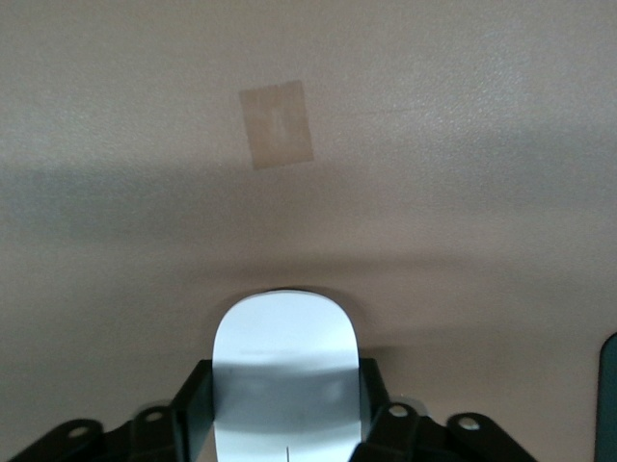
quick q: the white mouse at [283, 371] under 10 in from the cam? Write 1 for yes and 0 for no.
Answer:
1
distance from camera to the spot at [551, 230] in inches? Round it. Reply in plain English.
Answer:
Close to 6 in.
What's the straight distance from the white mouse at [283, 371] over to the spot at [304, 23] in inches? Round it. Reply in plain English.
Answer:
Roughly 5 in.
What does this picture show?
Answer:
A close view of a pale surface with a small brownish patch on it, a smooth rounded white object between two black gripper arms, and the edge of something dark at the right.
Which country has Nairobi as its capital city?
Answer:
Nairobi is the capital of Kenya.
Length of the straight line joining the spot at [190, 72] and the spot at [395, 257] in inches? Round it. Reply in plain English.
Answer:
That's roughly 4 in.
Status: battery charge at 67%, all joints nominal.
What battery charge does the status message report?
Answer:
67%
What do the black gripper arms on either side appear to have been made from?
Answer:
Probably black plastic, with metal screws
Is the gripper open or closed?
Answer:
Open
